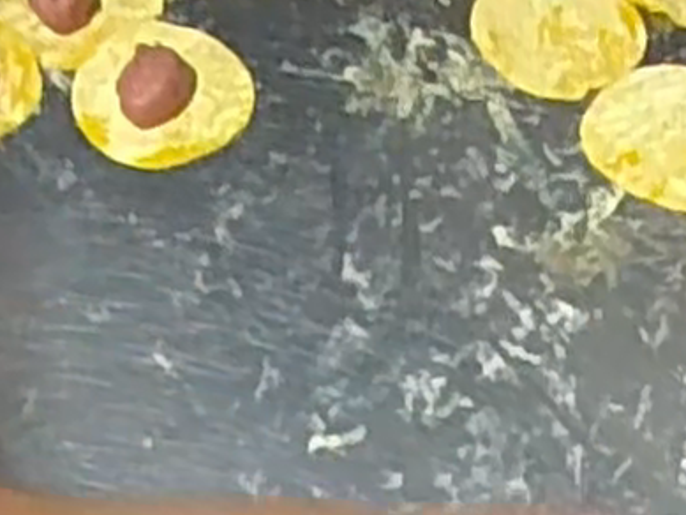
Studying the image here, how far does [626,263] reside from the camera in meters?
0.596

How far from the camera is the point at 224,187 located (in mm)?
614

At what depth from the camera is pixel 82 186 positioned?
24.25 inches

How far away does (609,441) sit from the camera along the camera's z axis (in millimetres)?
549

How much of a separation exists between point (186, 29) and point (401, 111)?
0.114m

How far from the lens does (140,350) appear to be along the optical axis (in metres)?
0.570

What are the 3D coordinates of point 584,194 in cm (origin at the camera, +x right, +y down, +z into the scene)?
(11.0, -2.9, 61.5)

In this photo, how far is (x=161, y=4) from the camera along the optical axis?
679 mm

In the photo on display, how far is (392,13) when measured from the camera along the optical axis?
67.6 centimetres

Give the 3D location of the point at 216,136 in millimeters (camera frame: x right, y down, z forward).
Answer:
(-58, -56, 630)

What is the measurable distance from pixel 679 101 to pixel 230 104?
214 millimetres

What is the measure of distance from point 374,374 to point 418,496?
55 mm

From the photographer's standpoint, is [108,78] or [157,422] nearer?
[157,422]

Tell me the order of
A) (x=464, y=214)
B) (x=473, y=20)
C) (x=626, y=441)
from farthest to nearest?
(x=473, y=20), (x=464, y=214), (x=626, y=441)

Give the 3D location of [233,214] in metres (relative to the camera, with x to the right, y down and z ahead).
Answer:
(-0.048, -0.019, 0.605)

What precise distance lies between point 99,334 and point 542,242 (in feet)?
0.641

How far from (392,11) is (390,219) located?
0.416 feet

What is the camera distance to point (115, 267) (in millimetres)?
588

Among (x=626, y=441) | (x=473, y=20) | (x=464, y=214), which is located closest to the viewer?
(x=626, y=441)

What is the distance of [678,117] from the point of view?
63.8 centimetres

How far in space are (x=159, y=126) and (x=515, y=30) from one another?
0.181 m

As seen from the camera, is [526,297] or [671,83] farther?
[671,83]
